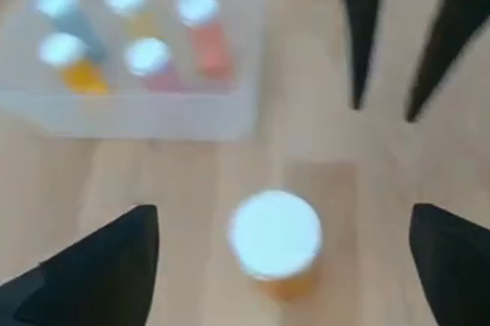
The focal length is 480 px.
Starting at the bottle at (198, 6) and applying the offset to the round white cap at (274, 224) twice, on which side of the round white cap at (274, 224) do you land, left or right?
right

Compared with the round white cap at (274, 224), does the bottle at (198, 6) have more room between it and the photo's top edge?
no

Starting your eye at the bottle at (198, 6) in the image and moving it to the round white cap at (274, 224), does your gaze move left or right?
right

